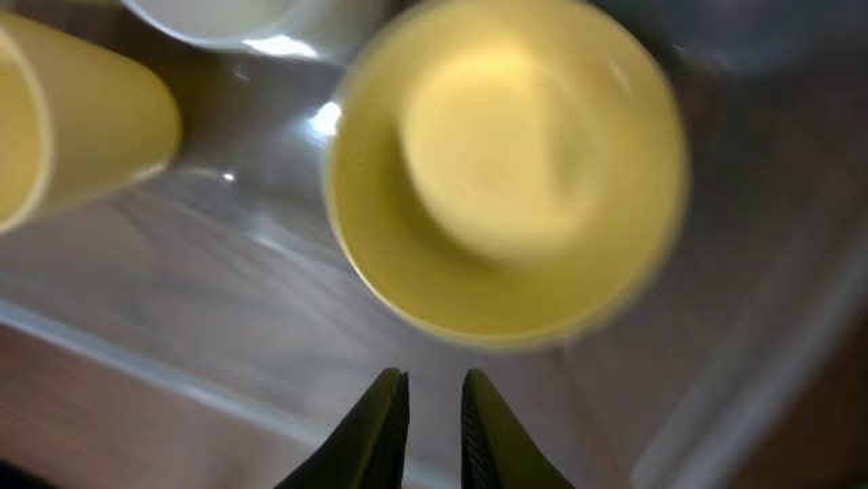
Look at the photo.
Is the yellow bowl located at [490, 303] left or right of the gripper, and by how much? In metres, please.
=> 0.024 m right to line up with the yellow bowl located at [490, 303].
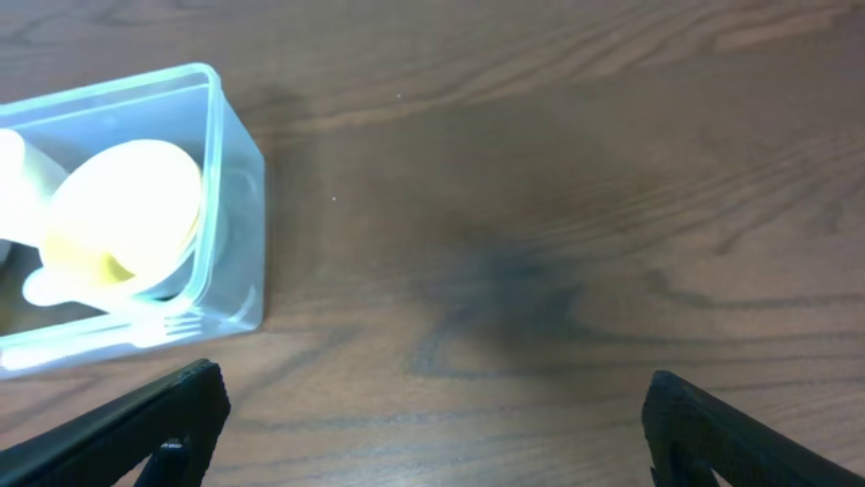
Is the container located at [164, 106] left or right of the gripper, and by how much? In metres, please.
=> 0.199 m left to line up with the container located at [164, 106].
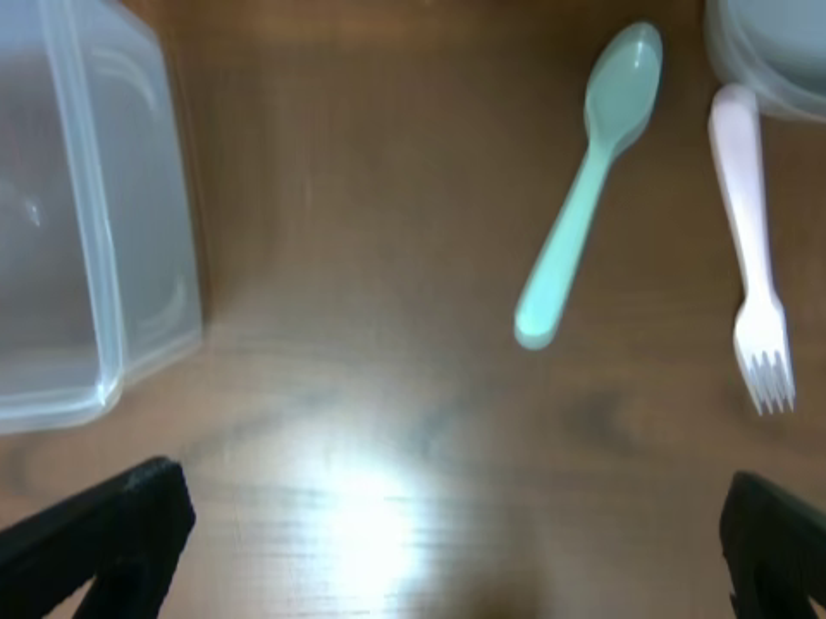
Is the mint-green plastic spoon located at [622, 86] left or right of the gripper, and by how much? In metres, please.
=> 0.084 m right to line up with the mint-green plastic spoon located at [622, 86].
